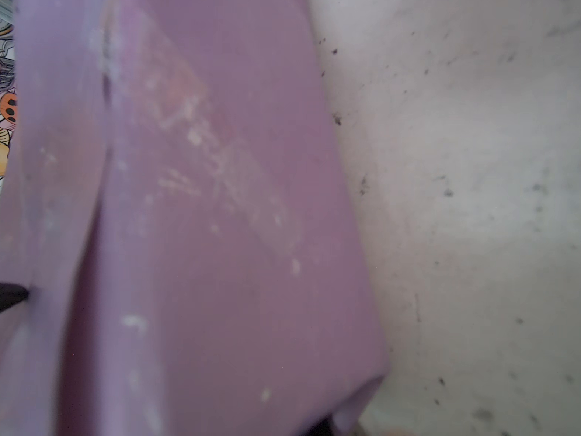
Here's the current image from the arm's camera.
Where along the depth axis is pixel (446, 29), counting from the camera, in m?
Somewhere near 0.086 m.

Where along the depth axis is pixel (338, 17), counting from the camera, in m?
Somewhere near 0.114 m.

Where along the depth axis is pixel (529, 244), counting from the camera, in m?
Somewhere near 0.064 m.

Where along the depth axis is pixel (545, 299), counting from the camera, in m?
Somewhere near 0.060 m.

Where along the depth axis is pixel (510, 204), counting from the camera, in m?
Somewhere near 0.068 m.

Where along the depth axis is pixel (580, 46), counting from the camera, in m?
Somewhere near 0.066 m.

